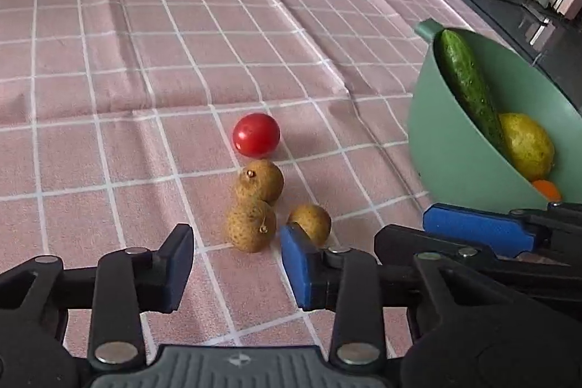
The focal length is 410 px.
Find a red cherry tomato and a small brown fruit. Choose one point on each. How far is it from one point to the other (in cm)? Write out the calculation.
Red cherry tomato: at (256, 133), depth ≈ 24.7 cm
Small brown fruit: at (250, 218), depth ≈ 20.1 cm
Difference in the image plane ≈ 4.2 cm
Depth difference = 24.7 − 20.1 = 4.6 cm
Total distance = √(difference in the image plane² + depth difference²) = √(4.2² + 4.6²) = 6.2 cm
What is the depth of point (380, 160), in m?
0.29
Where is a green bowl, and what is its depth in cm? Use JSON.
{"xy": [459, 166], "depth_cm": 22.5}
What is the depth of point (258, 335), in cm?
18.3
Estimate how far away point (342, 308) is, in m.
0.07
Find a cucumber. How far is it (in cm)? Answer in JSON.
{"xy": [462, 73], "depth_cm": 27.1}
